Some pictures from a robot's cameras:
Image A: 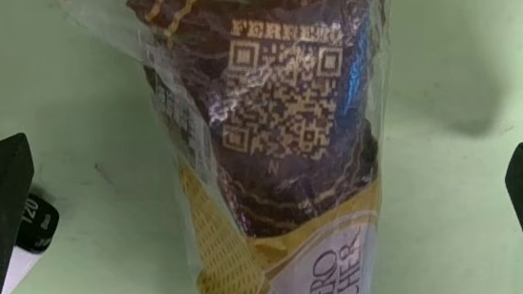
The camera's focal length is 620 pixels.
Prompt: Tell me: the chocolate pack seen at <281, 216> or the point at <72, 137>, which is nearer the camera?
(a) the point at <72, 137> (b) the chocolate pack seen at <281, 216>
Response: b

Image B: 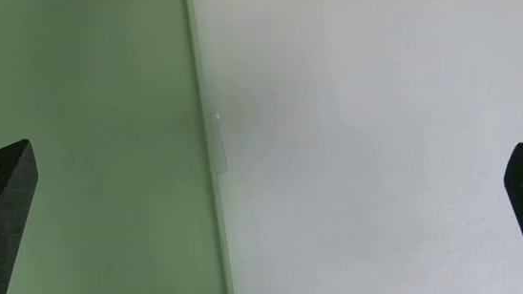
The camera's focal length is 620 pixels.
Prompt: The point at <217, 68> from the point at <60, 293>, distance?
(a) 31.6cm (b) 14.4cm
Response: b

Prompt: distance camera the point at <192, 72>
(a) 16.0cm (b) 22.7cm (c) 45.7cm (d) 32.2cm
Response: d

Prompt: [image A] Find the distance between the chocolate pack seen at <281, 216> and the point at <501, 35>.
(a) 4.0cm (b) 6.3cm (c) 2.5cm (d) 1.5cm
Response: b

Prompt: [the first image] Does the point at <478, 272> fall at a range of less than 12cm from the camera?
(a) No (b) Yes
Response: a

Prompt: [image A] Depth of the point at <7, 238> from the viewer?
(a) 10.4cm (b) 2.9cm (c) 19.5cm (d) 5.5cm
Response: a

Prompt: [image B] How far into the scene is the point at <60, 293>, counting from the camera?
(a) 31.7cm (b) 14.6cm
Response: a

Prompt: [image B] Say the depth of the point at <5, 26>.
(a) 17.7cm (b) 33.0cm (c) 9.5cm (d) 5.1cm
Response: b

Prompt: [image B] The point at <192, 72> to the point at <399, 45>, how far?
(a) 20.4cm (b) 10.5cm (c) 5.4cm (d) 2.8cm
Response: b

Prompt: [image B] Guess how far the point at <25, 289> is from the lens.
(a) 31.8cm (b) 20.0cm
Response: a

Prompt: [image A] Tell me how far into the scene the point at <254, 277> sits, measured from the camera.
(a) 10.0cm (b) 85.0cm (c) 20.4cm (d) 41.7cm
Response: a

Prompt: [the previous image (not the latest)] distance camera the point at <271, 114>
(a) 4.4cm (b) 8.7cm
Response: b

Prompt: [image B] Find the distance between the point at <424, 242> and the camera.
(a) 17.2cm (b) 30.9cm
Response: b

